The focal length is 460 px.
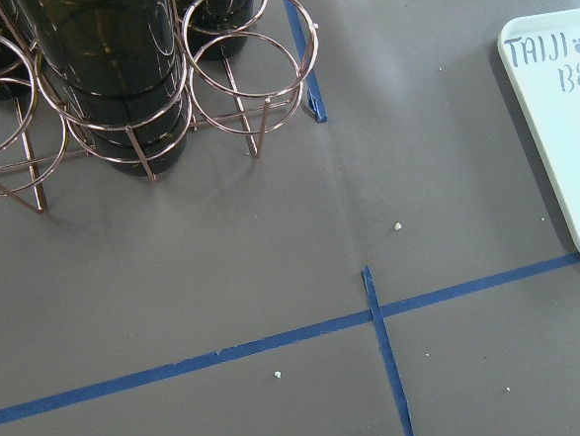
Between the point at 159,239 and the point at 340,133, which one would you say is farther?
the point at 340,133

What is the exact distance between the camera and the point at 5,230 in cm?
35.3

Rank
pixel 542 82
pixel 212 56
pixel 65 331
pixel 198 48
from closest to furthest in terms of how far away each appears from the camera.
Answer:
pixel 65 331 < pixel 198 48 < pixel 212 56 < pixel 542 82

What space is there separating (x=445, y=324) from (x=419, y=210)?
0.102m

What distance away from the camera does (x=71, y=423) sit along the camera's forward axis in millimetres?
331

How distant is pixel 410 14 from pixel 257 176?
0.773 feet

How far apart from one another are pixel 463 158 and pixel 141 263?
0.304 metres

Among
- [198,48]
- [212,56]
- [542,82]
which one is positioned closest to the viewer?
[198,48]

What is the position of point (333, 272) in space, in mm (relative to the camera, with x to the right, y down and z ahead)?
(37, 46, 387)

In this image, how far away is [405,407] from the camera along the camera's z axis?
37.2 centimetres

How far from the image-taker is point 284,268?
38.1 cm

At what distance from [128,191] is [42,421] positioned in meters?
0.178

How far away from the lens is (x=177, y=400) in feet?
1.133

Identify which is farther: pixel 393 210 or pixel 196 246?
pixel 393 210

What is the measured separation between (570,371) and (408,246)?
181 millimetres

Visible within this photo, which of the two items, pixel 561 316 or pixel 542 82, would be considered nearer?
pixel 561 316

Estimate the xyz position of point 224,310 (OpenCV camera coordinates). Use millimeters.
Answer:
(-52, 74, 366)

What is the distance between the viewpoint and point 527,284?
415mm

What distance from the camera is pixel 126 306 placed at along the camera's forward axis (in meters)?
0.355

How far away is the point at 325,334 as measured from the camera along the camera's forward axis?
37.5 centimetres

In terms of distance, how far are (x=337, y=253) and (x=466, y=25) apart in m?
0.280

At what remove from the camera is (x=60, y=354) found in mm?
340

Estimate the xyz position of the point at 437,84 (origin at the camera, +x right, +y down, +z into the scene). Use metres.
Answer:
(0.144, -0.131, 0.447)
